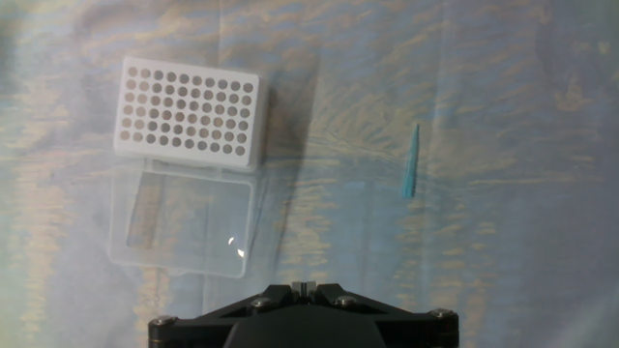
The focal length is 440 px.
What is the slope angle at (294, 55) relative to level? 0 deg
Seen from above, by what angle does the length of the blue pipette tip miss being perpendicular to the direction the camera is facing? 83 deg
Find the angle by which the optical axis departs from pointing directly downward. 2 deg
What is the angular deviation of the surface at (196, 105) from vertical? 88 deg
